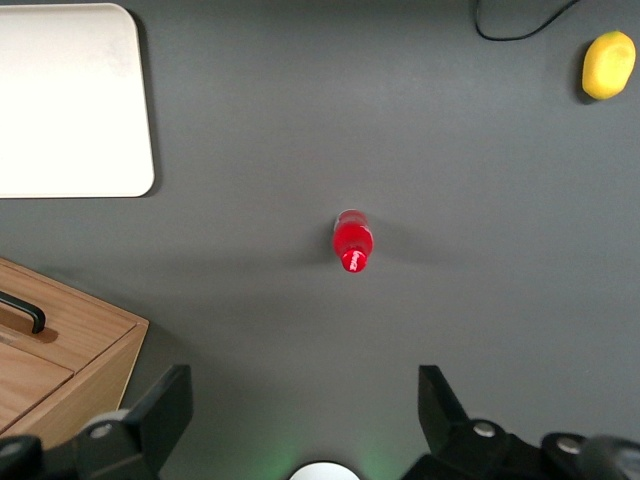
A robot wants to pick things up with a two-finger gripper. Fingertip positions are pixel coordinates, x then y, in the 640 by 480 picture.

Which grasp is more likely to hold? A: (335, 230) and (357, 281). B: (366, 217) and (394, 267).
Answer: A

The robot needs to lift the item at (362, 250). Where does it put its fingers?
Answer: [[327, 267], [376, 232]]

